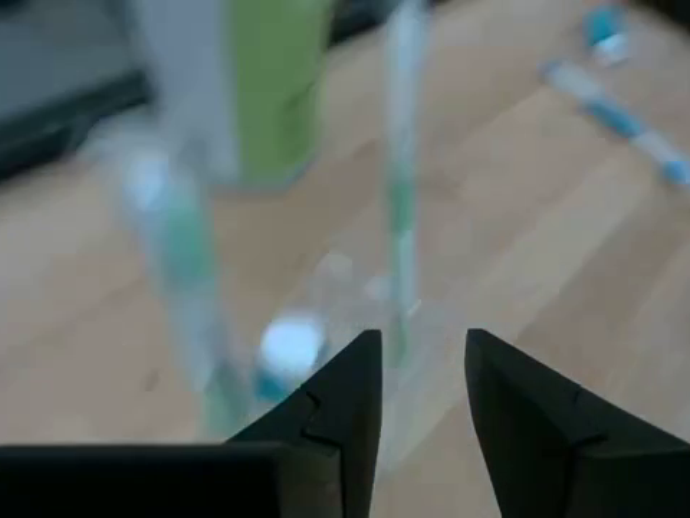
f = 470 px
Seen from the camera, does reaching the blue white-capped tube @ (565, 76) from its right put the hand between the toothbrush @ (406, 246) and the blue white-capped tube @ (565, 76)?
No
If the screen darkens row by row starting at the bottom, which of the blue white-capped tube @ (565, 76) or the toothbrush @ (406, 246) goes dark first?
The toothbrush
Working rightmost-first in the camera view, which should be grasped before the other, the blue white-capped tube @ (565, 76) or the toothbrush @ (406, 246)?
The blue white-capped tube
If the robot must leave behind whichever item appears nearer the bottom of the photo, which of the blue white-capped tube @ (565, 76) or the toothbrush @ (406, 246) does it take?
The blue white-capped tube
